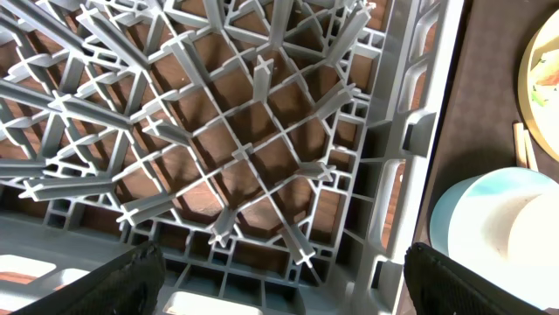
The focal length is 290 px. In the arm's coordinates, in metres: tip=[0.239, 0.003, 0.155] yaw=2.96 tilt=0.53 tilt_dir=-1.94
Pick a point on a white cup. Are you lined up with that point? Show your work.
White cup: pixel (534, 236)
Going straight down, the gripper lands at: (260, 206)
Error right in the picture ≈ 0.176 m
Error up in the picture ≈ -0.010 m
Picture right, in the arm's axes = (cos(yaw), sin(yaw)) = (cos(2.96), sin(2.96)) = (-0.984, 0.181)
Picture up, in the arm's axes = (-sin(yaw), cos(yaw)) = (-0.181, -0.984)
Move = error right × picture right + error up × picture up = 0.176 × (-0.984, 0.181) + (-0.010) × (-0.181, -0.984) = (-0.171, 0.042) m
New position = tip + move = (0.239, 0.003) + (-0.171, 0.042) = (0.068, 0.045) m
Distance to move = √((-0.171)² + 0.042²) = 0.176 m
Lined up (within 0.02 m)? 0.176 ≥ 0.02, so no
